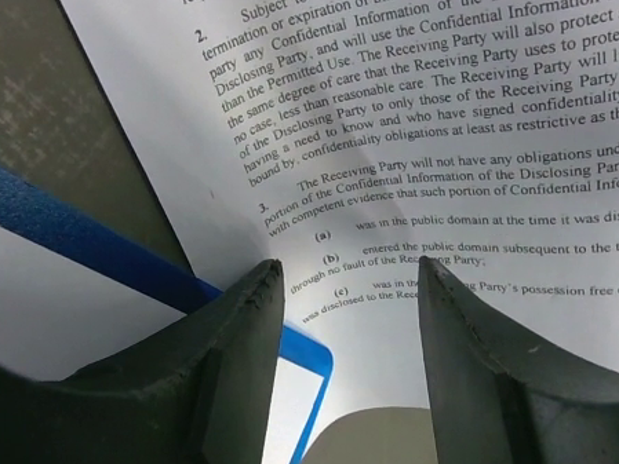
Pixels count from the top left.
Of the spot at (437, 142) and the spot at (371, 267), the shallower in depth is the spot at (437, 142).
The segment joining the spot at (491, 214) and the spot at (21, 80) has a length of 4.6 inches.
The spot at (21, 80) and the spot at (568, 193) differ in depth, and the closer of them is the spot at (21, 80).
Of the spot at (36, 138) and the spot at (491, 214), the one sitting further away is the spot at (491, 214).
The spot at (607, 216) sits 5.3 inches from the camera.
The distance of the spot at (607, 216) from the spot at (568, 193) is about 0.5 inches.
